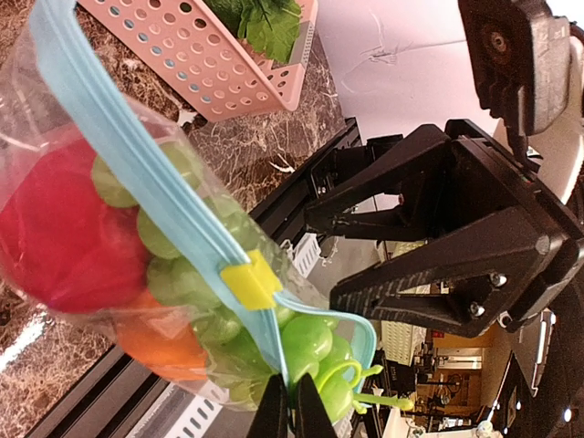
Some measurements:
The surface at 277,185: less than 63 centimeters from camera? yes
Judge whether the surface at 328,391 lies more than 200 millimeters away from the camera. no
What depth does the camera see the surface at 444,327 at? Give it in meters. 0.119 meters
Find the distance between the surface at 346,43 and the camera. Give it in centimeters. 58.4 centimeters
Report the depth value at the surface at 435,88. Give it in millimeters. 558 millimeters
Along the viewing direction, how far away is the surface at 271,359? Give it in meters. 0.084 meters
